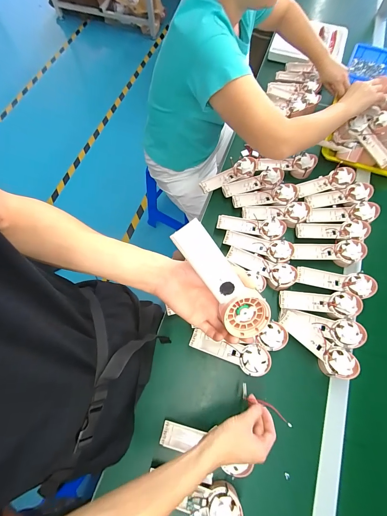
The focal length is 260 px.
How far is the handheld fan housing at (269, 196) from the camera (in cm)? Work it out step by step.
Endpoints: (231, 198), (298, 194)
Physical size ≈ 18.6 cm
Apparent size = √((298 − 231)² + (198 − 194)²) = 67 px
Distance = focal length × physical size / apparent size = 260 × 18.6 / 67 = 72.2 cm
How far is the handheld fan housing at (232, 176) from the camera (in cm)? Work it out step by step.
Endpoints: (200, 185), (256, 163)
Physical size ≈ 17.9 cm
Apparent size = √((256 − 200)² + (185 − 163)²) = 60 px
Distance = focal length × physical size / apparent size = 260 × 17.9 / 60 = 77.6 cm
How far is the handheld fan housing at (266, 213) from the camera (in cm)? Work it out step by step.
Endpoints: (242, 217), (310, 210)
Physical size ≈ 18.5 cm
Apparent size = √((310 − 242)² + (217 − 210)²) = 68 px
Distance = focal length × physical size / apparent size = 260 × 18.5 / 68 = 70.7 cm
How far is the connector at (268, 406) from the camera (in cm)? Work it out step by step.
Endpoints: (242, 388), (291, 428)
Physical size ≈ 11.3 cm
Apparent size = √((291 − 242)² + (428 − 388)²) = 63 px
Distance = focal length × physical size / apparent size = 260 × 11.3 / 63 = 46.6 cm
